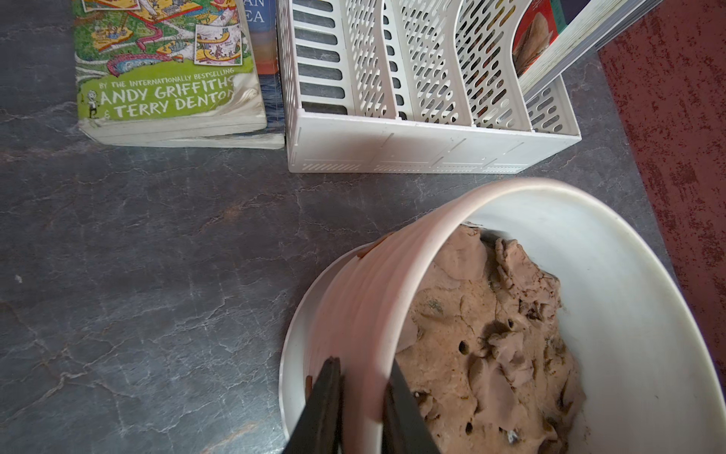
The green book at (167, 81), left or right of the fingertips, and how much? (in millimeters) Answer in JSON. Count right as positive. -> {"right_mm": -155}
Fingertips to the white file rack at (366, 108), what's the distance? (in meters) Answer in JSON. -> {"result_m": 0.245}
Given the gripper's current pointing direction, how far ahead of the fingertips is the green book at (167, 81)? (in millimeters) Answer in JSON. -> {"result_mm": 170}
